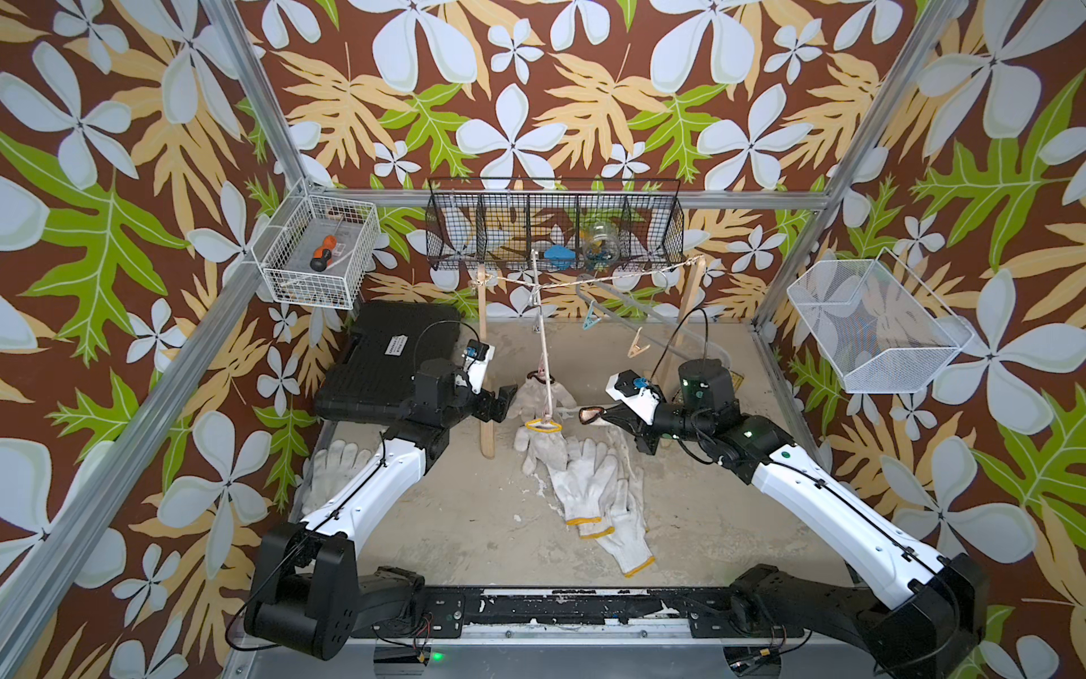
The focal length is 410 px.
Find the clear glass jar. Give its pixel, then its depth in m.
(603, 248), 1.002 m
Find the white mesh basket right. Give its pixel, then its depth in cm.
(880, 328), 82.7 cm
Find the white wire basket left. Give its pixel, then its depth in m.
(318, 249), 0.816 m
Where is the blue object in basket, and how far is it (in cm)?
(557, 256), 95.9 cm
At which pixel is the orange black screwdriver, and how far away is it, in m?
(323, 256), 0.811 m
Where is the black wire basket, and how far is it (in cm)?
(512, 223), 100.9 cm
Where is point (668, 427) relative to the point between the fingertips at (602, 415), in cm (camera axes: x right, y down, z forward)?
8.8, 0.7, -9.6
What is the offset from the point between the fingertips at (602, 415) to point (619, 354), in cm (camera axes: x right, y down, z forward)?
4.6, -10.9, 8.6
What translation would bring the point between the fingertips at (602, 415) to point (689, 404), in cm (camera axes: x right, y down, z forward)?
10.8, -3.3, -13.4
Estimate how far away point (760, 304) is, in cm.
123.2
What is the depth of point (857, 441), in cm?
89.1
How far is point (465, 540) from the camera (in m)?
0.851
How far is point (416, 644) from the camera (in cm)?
72.8
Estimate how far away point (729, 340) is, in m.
1.232
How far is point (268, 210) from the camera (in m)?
0.827
